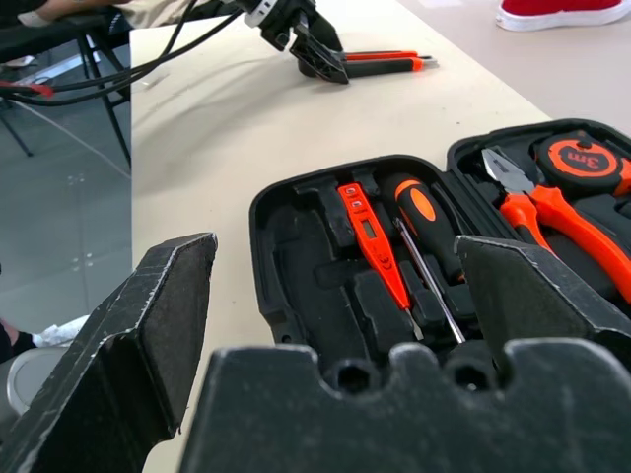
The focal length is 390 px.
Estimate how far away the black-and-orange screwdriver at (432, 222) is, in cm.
26.0
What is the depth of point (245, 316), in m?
0.24
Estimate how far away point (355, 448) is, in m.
0.04
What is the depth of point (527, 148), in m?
0.29
